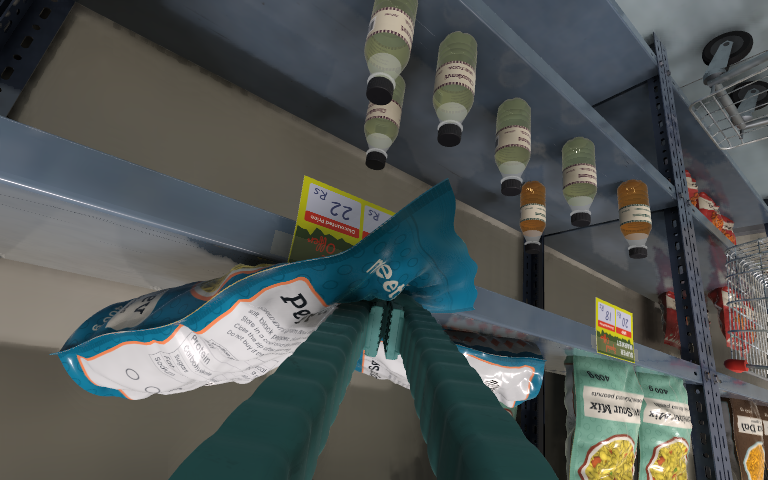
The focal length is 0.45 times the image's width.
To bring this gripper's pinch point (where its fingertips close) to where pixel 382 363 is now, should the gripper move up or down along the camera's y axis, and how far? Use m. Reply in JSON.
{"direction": "down", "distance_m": 0.084}

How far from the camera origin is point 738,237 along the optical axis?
181.3cm

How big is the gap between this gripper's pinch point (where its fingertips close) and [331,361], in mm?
149

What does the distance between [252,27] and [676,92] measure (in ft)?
3.780

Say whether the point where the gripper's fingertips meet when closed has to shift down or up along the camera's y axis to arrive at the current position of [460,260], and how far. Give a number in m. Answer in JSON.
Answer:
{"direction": "up", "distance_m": 0.053}

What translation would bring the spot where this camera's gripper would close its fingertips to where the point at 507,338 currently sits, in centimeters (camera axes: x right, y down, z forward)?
(15.9, 6.0, 16.9)

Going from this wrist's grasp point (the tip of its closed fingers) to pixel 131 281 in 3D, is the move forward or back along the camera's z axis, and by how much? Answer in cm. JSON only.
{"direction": "forward", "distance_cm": 19.1}

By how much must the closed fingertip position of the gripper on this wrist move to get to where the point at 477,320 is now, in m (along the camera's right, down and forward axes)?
(0.097, 0.016, 0.077)

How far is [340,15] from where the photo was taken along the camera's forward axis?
0.510 meters

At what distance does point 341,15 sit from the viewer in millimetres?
510

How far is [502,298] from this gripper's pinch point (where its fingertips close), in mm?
164

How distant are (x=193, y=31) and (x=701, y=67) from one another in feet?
4.485

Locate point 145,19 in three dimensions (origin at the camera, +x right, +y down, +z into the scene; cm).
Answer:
(-37.6, -34.8, 56.6)

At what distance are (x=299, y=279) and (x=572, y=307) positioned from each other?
127.7 cm

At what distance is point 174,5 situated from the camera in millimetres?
535

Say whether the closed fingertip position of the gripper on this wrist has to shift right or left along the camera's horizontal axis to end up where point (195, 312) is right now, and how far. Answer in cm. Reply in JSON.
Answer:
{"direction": "left", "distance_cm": 11.6}

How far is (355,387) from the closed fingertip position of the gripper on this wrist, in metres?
0.484

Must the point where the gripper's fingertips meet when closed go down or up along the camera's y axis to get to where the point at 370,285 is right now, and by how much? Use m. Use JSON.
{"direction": "up", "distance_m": 0.038}

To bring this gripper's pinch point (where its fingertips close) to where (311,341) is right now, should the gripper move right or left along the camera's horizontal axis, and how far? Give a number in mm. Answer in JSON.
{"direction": "left", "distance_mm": 35}

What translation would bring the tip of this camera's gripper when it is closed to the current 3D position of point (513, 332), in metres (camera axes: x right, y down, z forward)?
(0.149, 0.040, 0.120)
